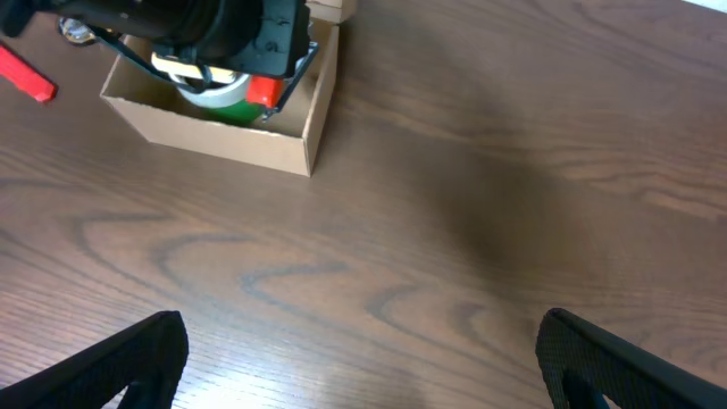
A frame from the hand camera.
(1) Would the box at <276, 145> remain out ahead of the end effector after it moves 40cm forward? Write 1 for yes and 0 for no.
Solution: 0
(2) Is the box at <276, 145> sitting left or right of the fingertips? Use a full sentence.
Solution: In this image, the box at <276, 145> sits on the gripper's left.
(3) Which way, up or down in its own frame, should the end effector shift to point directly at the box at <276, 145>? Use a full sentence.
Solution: In gripper coordinates, pointing straight at the box at <276, 145> requires the gripper to move down.
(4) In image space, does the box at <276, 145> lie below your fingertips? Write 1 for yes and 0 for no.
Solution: 0.
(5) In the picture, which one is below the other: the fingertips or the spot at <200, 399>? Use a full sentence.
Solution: The spot at <200, 399> appears below the fingertips in the picture.
